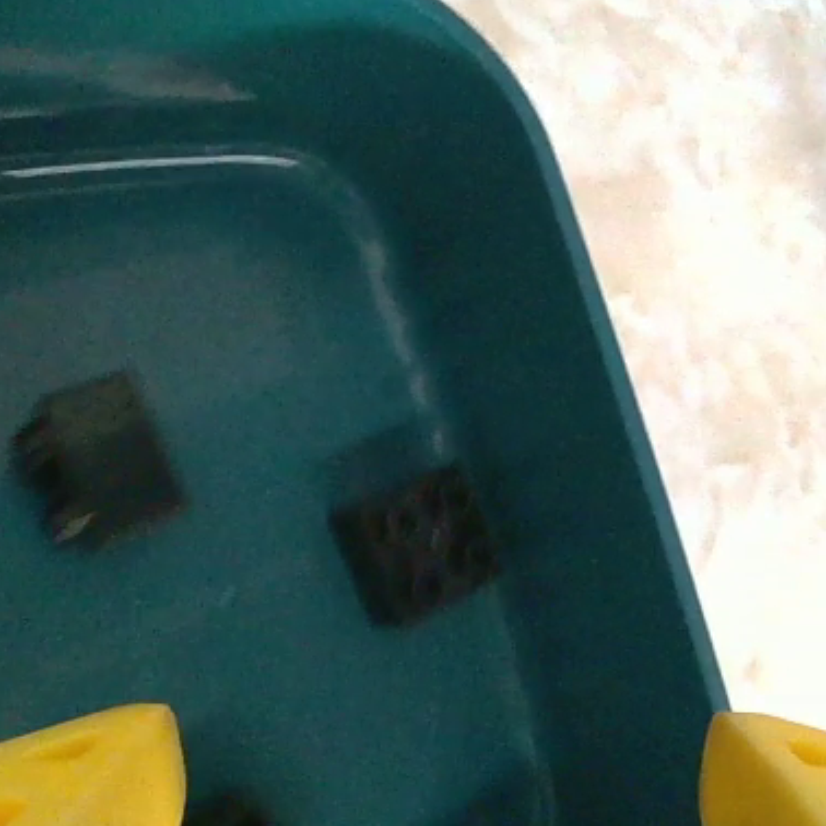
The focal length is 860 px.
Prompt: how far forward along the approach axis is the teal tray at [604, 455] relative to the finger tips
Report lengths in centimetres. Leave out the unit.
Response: 10.6

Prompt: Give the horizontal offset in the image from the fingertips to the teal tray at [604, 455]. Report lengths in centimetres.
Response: right 3.7

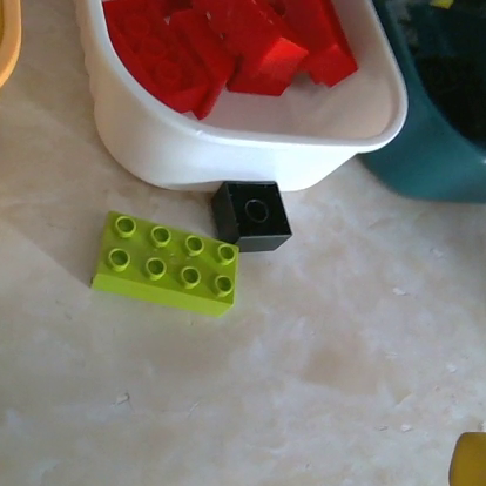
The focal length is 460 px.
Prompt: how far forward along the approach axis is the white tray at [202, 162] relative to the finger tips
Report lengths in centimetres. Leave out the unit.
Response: 14.0

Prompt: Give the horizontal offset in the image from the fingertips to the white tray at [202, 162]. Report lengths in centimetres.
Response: left 0.9

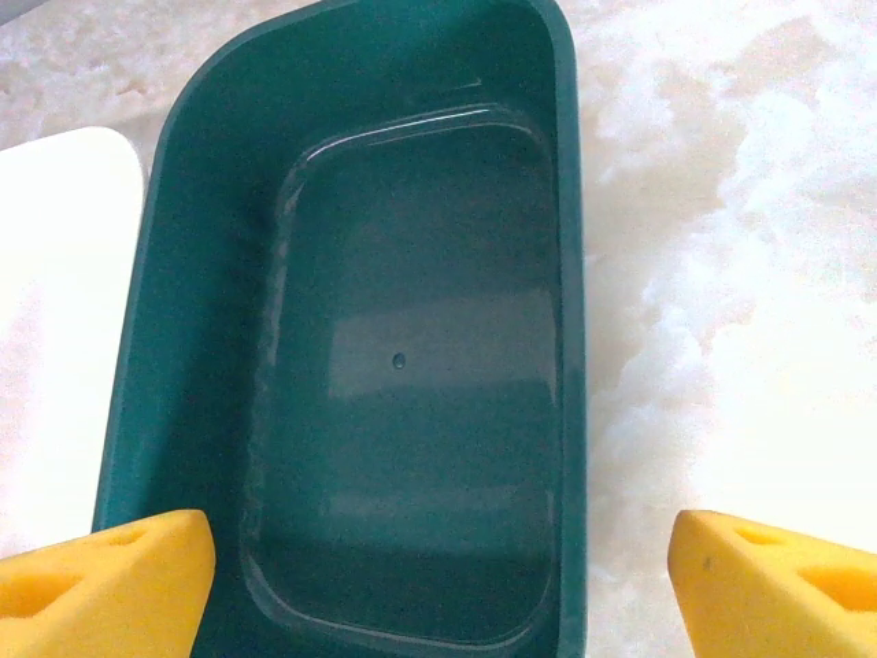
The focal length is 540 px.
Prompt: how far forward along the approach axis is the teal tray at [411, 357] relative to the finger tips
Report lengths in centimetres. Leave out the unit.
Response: 12.4

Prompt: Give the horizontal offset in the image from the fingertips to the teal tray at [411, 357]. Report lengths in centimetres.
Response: left 1.1

